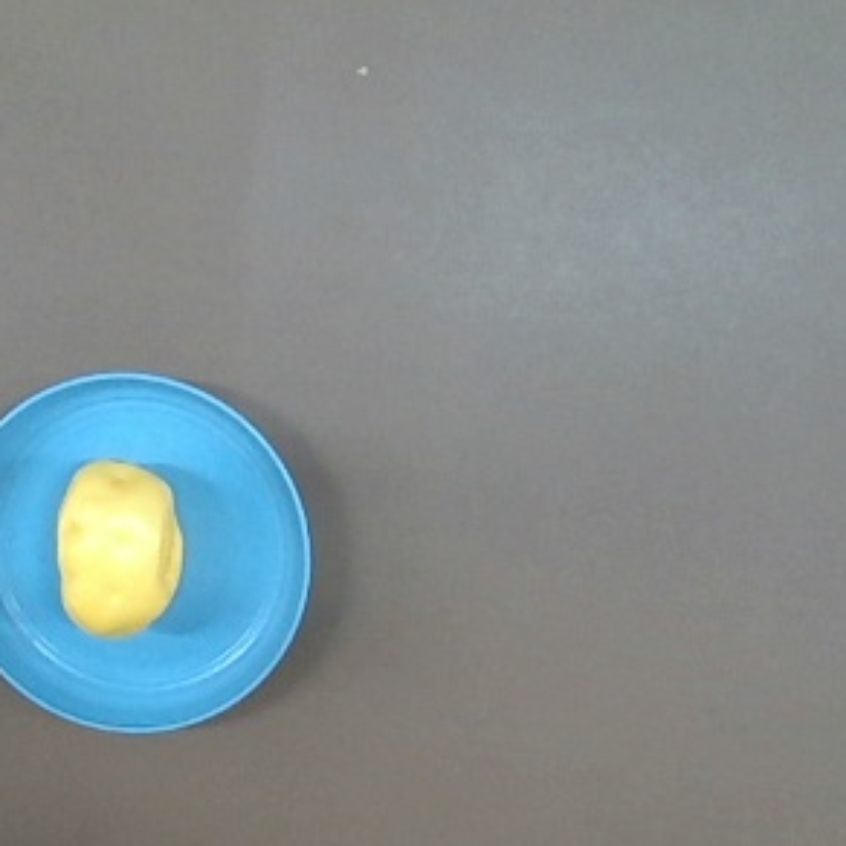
Which item is bigger in physical size, the light-blue plate @ (x=221, y=635) or the yellow potato?
(1) the yellow potato
(2) the light-blue plate
(2) the light-blue plate
hey, quick one: which side does the yellow potato need to scoot toward to be centred horizontally in the picture?
(1) right
(2) left
(1) right
